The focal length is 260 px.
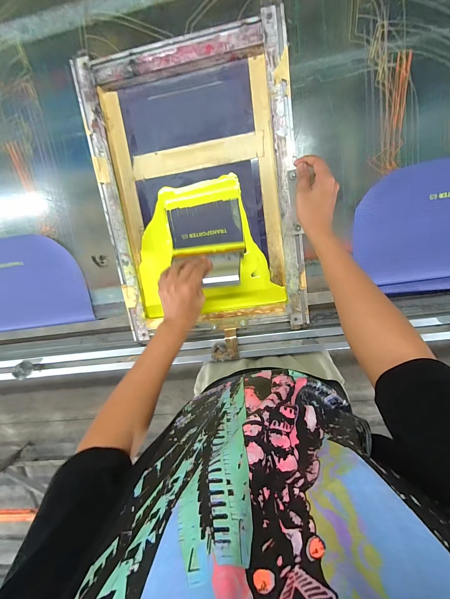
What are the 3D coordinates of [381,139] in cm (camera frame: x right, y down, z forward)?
(30.0, -30.6, 48.2)

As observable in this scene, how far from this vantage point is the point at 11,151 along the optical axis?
1.847 feet

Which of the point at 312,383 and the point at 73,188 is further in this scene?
the point at 73,188

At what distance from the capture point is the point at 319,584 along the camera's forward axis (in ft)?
0.510

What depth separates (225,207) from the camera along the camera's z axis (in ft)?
1.768

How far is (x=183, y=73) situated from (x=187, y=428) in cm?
62.3

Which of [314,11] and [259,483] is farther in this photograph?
[314,11]

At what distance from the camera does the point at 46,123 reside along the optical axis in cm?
53.9

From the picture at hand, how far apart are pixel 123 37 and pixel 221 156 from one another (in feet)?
0.952

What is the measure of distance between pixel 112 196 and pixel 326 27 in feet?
1.661

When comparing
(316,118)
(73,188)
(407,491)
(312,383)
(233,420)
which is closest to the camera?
(407,491)

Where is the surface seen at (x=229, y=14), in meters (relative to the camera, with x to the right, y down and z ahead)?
(0.010, -0.522, 0.462)

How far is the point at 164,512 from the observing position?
22.2 centimetres

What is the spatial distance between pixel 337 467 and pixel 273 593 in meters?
0.101

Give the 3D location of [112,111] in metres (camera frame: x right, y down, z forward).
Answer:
(-0.224, -0.378, 0.510)

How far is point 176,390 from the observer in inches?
62.88

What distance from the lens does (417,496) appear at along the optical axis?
188 mm

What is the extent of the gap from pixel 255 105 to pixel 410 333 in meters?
0.482

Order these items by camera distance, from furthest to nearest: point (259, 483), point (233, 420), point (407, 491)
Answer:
1. point (233, 420)
2. point (259, 483)
3. point (407, 491)

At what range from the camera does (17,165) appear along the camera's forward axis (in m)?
0.567

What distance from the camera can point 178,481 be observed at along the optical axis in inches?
10.01

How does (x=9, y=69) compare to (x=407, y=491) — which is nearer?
(x=407, y=491)

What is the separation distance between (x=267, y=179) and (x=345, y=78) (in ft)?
0.726
